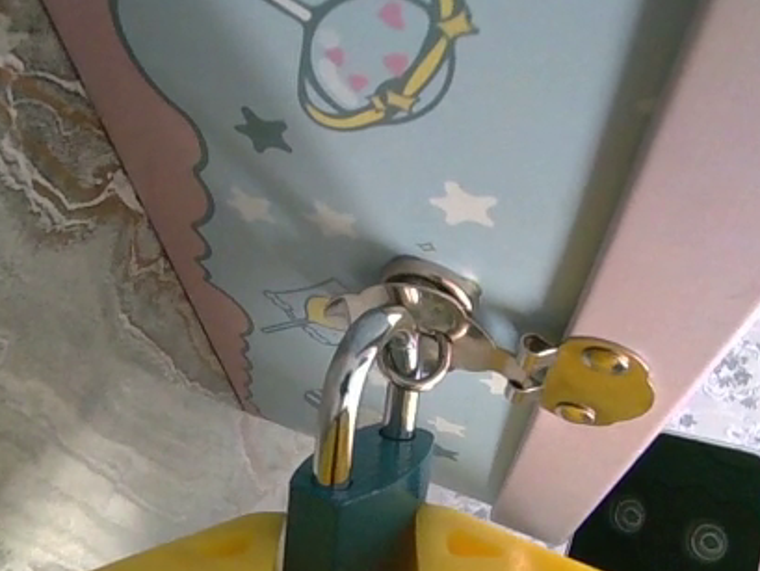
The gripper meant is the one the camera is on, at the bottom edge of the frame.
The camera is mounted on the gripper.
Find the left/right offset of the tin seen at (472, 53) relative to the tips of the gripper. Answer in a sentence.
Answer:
The left-right offset of the tin seen at (472, 53) with respect to the end effector is 0.01 meters right.
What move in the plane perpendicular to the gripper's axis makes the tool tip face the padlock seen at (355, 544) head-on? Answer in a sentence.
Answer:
Lining the jaws up with the padlock seen at (355, 544) requires a translation of 0.00 meters right and 0.01 meters up.
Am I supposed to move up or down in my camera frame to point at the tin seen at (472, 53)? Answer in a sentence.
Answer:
Judging by the wrist camera, the tool tip reaches alignment with the tin seen at (472, 53) by moving up.
